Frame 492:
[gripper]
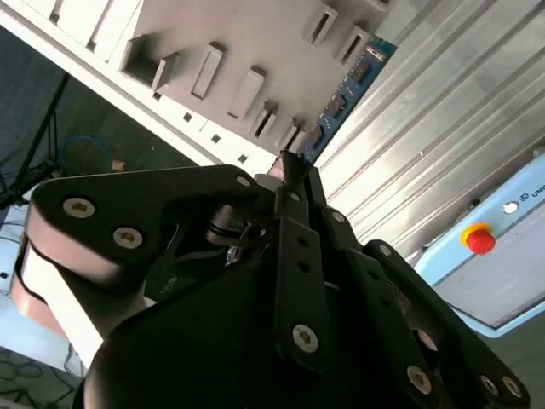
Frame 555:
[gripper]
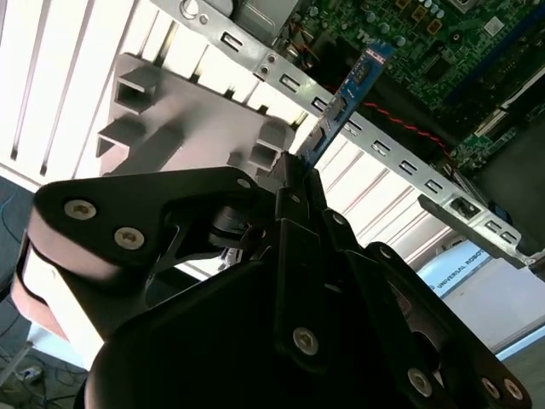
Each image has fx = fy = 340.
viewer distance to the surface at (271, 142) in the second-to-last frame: 0.221 m
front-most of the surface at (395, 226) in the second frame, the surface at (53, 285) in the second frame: the surface at (53, 285) in the second frame
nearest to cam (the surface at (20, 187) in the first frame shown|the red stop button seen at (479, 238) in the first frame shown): the red stop button seen at (479, 238) in the first frame shown
